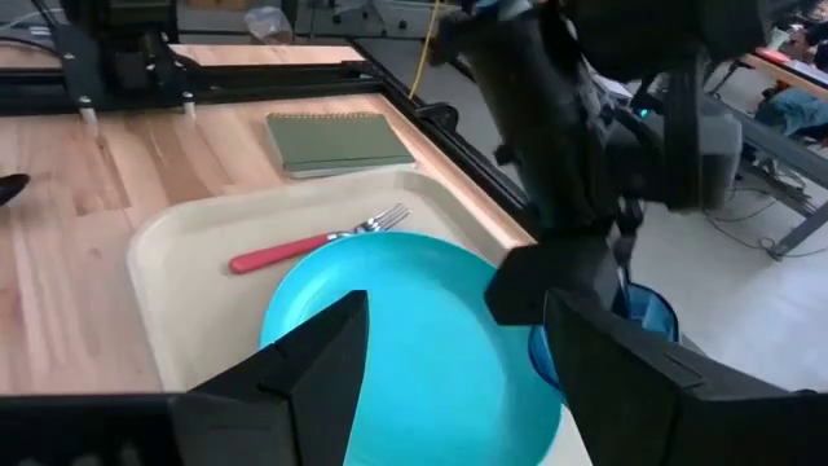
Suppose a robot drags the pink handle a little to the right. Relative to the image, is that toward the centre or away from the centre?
toward the centre
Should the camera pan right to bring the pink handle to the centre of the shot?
no
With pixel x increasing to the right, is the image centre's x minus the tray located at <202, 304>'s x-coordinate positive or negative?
positive
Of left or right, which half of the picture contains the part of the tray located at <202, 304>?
left
